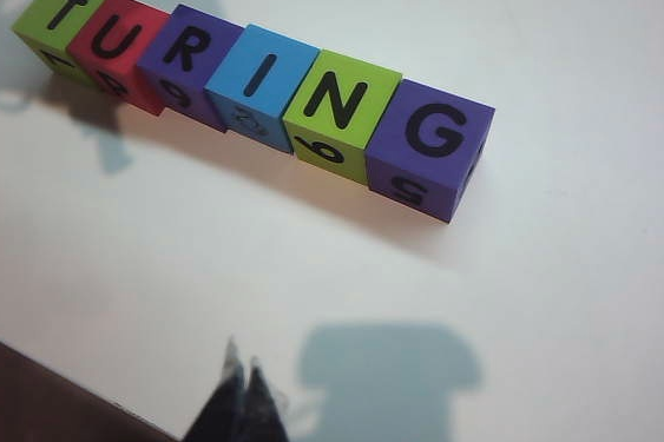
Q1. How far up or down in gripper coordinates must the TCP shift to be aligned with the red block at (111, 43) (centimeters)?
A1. down: 2.8 centimeters

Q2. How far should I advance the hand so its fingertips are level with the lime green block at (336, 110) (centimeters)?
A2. 20.2 centimeters

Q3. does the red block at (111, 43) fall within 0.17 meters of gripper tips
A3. no

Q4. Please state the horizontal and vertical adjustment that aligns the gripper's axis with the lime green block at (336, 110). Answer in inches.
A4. right: 1.1 inches and down: 1.7 inches

